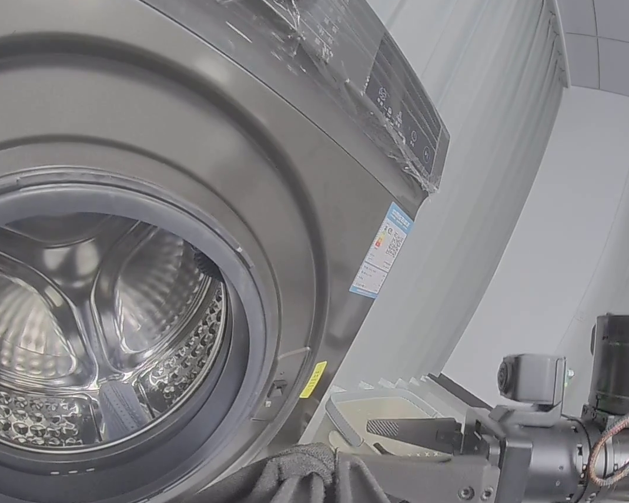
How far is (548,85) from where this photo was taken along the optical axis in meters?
1.843

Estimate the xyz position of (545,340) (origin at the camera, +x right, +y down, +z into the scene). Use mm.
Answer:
(1672, 597, 1800)

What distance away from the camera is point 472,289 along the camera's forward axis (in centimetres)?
198.7

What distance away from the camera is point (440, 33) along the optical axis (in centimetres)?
97.0

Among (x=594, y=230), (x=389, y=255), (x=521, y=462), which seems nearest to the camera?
(x=521, y=462)

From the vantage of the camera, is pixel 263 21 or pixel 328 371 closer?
pixel 263 21

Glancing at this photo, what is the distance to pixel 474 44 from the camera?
1.111 metres

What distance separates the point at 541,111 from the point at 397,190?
7.804 ft

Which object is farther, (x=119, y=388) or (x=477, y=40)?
(x=477, y=40)

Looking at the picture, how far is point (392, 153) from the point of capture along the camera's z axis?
0.295m

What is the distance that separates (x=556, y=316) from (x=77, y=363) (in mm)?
2576

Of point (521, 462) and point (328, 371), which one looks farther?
point (328, 371)

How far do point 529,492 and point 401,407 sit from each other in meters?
0.770

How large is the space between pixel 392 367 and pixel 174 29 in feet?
5.848

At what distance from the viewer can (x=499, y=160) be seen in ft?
5.229

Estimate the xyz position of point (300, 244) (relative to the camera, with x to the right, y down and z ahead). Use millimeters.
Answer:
(-13, -6, 270)

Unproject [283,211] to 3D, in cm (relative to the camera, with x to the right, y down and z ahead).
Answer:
(-2.5, -3.3, 24.6)

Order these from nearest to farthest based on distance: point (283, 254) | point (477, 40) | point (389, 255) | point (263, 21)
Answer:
point (263, 21) < point (283, 254) < point (389, 255) < point (477, 40)

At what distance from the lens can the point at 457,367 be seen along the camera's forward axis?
2.126 metres

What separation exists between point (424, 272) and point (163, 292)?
49.22 inches

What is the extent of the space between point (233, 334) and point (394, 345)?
1433mm

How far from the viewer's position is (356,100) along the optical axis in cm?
23.5

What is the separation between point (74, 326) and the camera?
0.398 meters
